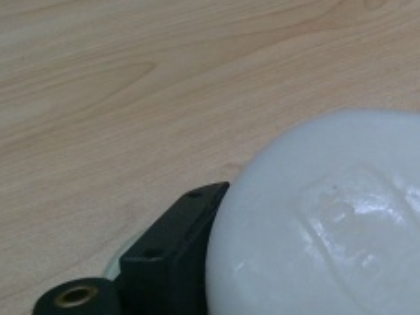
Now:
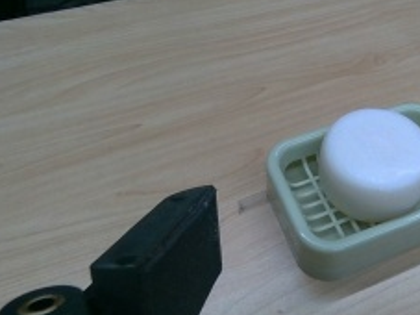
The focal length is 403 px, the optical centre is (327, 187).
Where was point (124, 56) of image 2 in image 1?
out of view
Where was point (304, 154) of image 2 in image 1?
hidden
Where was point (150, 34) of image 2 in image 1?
out of view
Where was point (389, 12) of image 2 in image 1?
out of view
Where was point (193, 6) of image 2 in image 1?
out of view
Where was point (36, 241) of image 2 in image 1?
out of view
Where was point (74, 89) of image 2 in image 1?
out of view
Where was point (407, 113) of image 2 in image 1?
out of view
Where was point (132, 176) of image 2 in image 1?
out of view
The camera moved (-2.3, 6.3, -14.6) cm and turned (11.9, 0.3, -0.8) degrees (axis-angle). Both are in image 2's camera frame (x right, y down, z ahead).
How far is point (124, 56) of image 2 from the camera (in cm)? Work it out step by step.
Match in image 1: out of view, so can't triangulate
Depth ≈ 33.9 cm
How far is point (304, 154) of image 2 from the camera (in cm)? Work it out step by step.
Match in image 1: hidden, so can't triangulate
Depth ≈ 25.7 cm
